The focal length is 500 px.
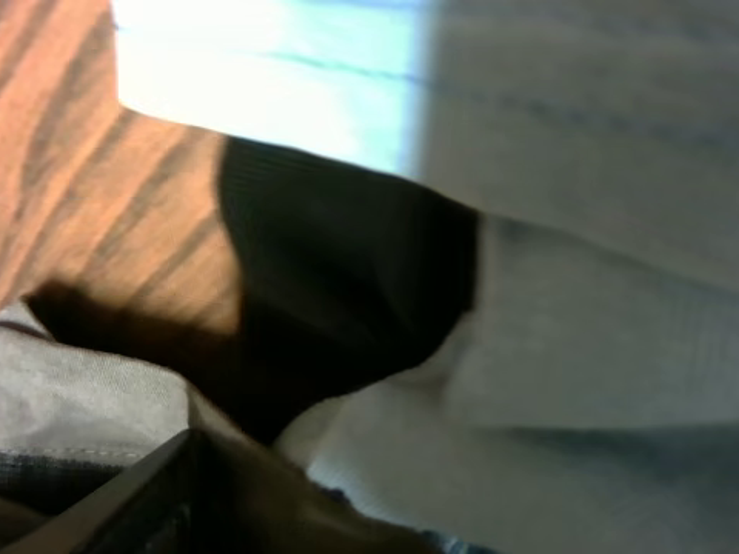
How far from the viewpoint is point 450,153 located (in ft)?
0.239

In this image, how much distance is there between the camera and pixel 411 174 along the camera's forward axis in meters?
0.075

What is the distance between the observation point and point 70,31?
0.075m

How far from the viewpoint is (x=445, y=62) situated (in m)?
0.068

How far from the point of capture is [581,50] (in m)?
0.064

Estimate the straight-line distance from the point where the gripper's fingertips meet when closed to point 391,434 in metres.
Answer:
0.012

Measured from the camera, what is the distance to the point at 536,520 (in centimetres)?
8.2

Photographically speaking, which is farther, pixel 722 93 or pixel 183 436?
pixel 183 436

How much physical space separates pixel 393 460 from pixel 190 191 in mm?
58

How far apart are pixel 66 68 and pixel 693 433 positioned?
114mm

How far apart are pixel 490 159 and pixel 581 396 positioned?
0.130 ft

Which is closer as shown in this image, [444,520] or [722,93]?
[722,93]

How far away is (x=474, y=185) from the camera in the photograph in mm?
74

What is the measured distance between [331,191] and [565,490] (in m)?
0.057

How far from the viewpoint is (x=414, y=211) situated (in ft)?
0.261

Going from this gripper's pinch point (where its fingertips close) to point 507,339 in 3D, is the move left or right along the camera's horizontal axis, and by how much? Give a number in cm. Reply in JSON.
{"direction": "right", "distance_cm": 2.4}

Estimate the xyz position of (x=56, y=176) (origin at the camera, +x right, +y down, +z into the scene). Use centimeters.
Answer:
(-5.8, -1.9, 9.0)

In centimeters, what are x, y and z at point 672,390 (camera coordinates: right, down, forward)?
(4.5, 1.7, 7.5)

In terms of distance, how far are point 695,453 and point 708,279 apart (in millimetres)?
28

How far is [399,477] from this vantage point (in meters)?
0.085

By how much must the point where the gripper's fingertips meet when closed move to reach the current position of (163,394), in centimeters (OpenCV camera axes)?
(-3.8, -1.1, 0.2)

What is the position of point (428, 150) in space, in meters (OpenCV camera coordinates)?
(0.009, -0.019, 0.073)

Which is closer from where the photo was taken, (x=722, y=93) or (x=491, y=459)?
(x=722, y=93)

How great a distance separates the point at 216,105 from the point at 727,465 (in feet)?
0.313
